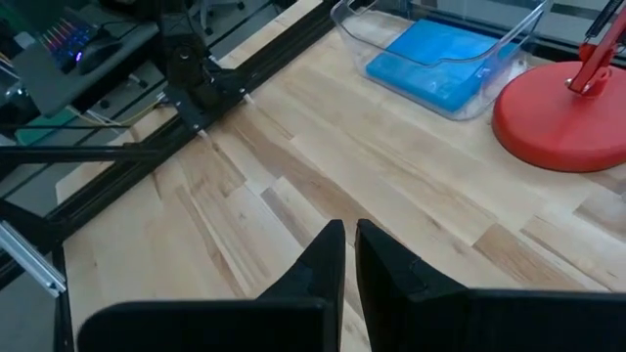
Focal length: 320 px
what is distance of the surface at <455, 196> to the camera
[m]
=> The depth is 0.362 meters.
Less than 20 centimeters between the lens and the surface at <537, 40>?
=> No
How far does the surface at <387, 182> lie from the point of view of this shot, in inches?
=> Roughly 15.8 inches.
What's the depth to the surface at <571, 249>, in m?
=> The camera is 0.294 meters from the surface at <571, 249>.
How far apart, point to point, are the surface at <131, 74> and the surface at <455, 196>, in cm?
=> Around 86.7 centimeters, point to point.
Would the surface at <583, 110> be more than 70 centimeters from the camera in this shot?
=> No
